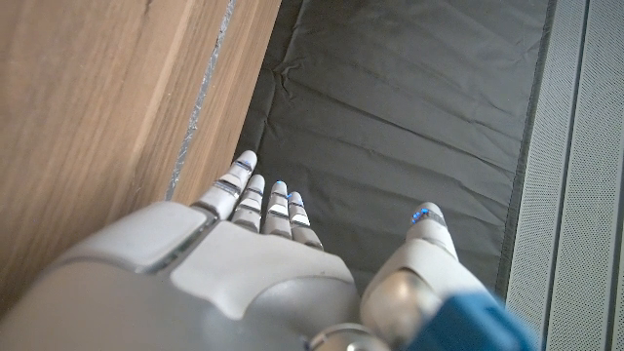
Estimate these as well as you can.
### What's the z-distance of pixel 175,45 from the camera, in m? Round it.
The camera is separated from pixel 175,45 by 0.19 meters.

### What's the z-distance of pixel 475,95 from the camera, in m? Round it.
The z-distance from the camera to pixel 475,95 is 0.66 meters.

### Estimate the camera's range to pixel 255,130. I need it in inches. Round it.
Along the camera's viewing axis, pixel 255,130 is 21 inches out.

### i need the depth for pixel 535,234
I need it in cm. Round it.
Along the camera's viewing axis, pixel 535,234 is 121 centimeters out.

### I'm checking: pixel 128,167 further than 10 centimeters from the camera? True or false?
True

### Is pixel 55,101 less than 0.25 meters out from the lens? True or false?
True

